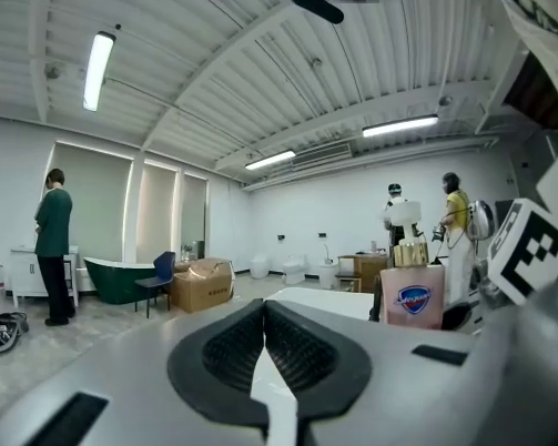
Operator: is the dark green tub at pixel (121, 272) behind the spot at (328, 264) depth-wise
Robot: No.
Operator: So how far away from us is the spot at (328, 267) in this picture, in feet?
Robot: 10.5 feet.
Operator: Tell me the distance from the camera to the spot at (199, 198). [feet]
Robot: 13.0 feet.
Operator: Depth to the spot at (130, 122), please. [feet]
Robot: 6.4 feet.
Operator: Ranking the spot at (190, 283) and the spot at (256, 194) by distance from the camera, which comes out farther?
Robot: The spot at (256, 194).
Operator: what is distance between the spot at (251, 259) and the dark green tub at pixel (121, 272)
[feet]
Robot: 12.1 feet.
